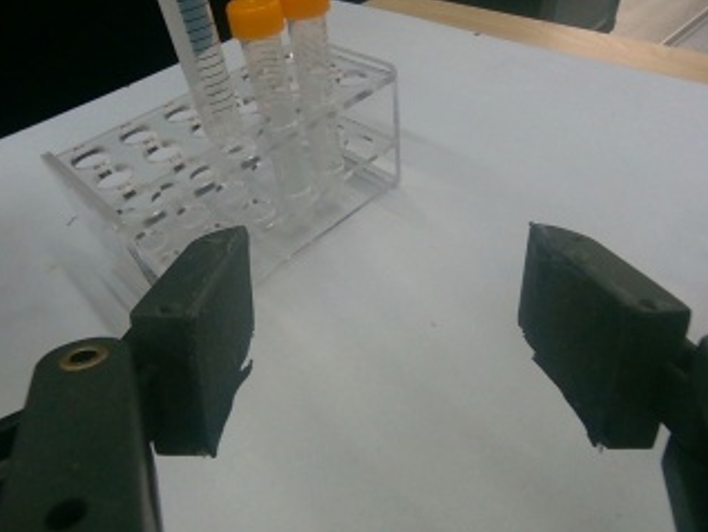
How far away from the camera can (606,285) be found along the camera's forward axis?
0.073 meters

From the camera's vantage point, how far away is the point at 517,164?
296 millimetres

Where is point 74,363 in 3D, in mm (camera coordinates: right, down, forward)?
(-40, 14, 69)

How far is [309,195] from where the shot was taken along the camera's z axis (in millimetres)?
250

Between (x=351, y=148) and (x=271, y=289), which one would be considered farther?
(x=351, y=148)

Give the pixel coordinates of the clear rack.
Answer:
(300, 206)

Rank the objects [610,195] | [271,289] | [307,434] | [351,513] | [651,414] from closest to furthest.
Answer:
1. [651,414]
2. [351,513]
3. [307,434]
4. [271,289]
5. [610,195]

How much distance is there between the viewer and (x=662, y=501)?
0.161 m

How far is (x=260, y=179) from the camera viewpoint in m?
0.224

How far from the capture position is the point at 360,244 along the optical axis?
26.1 centimetres

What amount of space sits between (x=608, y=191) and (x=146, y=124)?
24.8 cm

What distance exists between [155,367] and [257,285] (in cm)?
17.7

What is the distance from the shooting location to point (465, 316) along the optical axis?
22.2cm

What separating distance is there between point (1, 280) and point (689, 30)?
95.18 inches

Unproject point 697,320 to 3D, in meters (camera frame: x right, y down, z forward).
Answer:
(0.148, 0.024, 0.207)

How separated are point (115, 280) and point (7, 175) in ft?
0.542

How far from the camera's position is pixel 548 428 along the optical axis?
0.182m

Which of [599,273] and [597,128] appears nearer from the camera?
[599,273]
